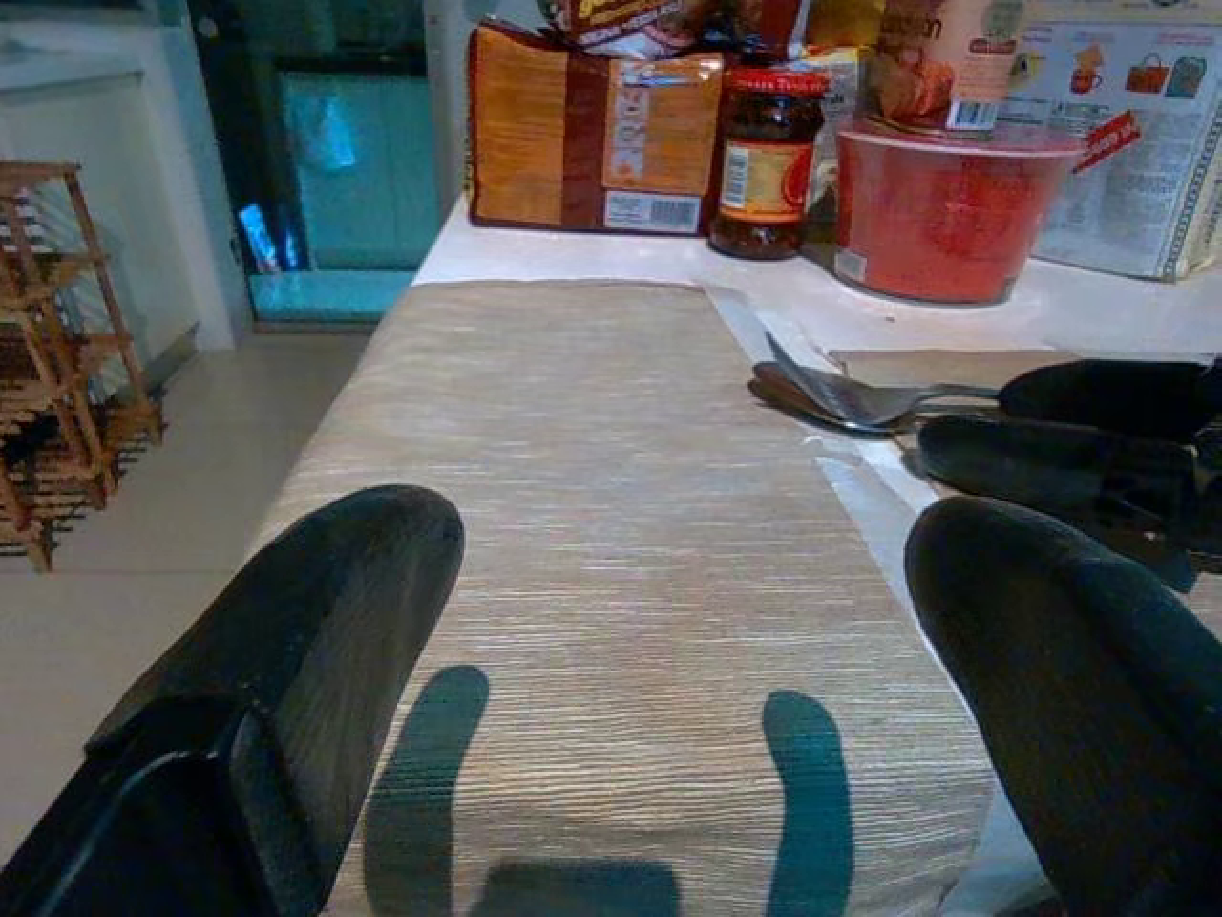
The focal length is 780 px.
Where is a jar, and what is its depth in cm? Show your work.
Position in the image: (774, 115)
Endpoints: (758, 259), (777, 69)
Size in pixels = √((777 − 758)² + (259 − 69)²) = 191 px
True size ≈ 10.7 cm
Distance = focal length × true size ÷ size in pixels = 780 × 10.7 ÷ 191 = 43.7 cm
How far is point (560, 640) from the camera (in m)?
0.19
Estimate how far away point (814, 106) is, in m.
0.45
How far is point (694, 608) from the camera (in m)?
0.20
